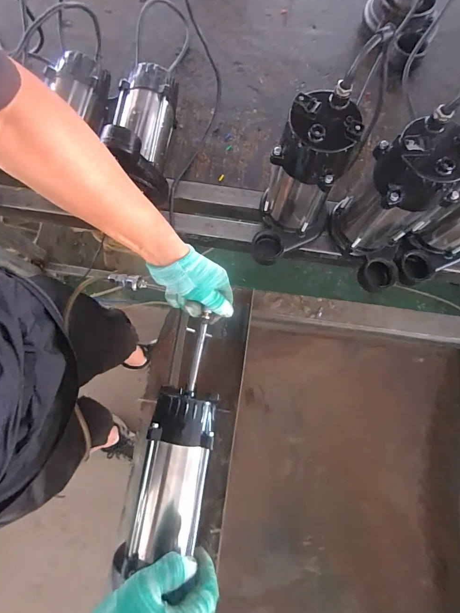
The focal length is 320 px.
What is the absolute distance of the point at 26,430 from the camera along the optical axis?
0.384 metres

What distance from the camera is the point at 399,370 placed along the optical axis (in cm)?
66.1

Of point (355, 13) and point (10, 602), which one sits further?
point (10, 602)

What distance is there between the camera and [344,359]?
27.26 inches

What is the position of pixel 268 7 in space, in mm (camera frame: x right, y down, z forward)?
(85, -657, 660)

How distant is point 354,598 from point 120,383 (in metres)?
0.938

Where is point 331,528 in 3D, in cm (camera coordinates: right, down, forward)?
(19.6, 42.3, 63.9)

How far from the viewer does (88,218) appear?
1.259 feet

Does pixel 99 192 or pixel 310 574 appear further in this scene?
pixel 310 574

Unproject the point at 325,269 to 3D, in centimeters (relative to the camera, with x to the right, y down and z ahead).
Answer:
(39.2, -15.7, 130.0)

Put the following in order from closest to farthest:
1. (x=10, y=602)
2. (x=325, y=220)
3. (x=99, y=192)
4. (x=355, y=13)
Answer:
(x=99, y=192), (x=325, y=220), (x=355, y=13), (x=10, y=602)

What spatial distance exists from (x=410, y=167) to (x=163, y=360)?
0.437 metres

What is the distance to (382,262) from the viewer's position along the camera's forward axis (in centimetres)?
52.1

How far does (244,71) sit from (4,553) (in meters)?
1.688

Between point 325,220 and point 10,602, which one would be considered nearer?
point 325,220

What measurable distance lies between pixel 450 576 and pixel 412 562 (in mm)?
57

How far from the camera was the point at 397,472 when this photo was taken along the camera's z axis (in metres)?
0.629

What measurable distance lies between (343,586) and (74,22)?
4.118 ft

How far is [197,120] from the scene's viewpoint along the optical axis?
2.007 ft

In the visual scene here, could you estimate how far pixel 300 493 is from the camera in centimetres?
67.2

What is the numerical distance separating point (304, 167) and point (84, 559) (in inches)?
57.39

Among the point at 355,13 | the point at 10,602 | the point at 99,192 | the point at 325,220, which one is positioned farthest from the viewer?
the point at 10,602

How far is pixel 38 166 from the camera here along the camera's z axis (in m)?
0.320
